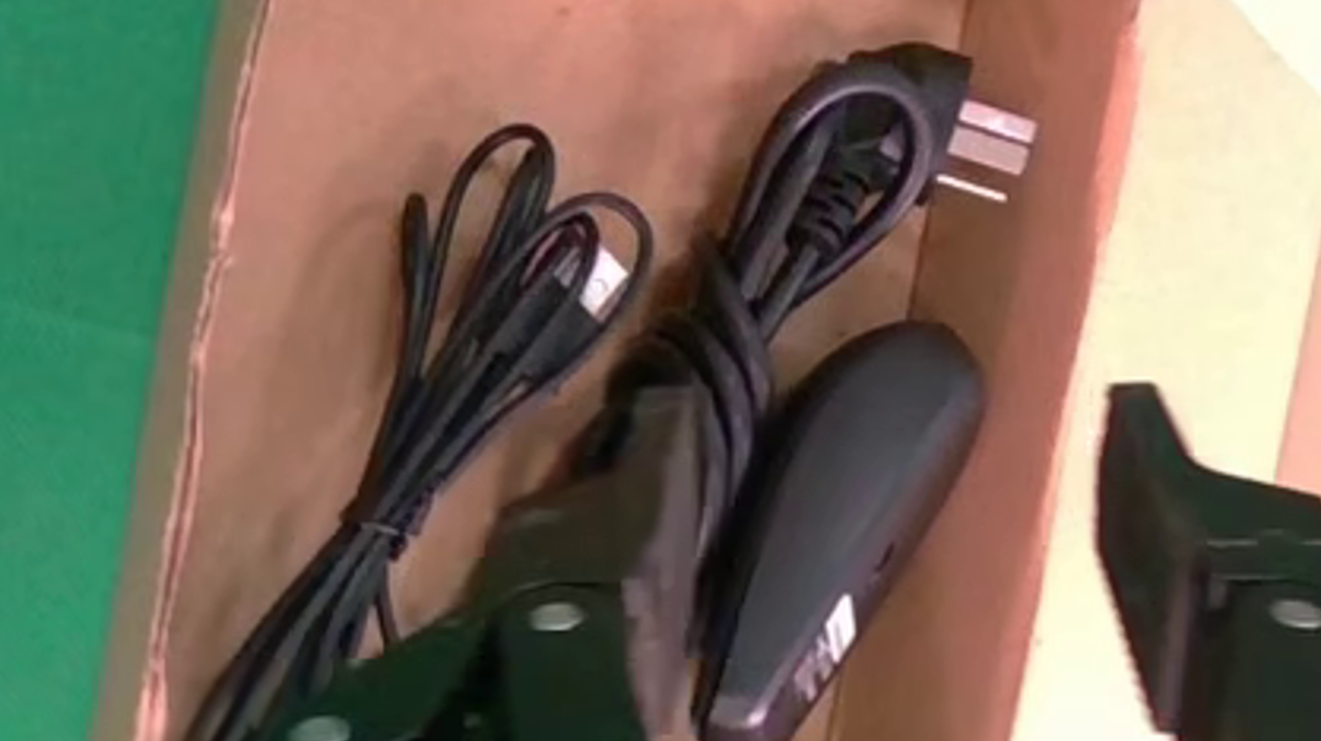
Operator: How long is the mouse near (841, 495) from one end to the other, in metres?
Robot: Roughly 0.10 m at its longest.
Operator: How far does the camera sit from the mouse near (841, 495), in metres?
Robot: Maybe 0.28 m.
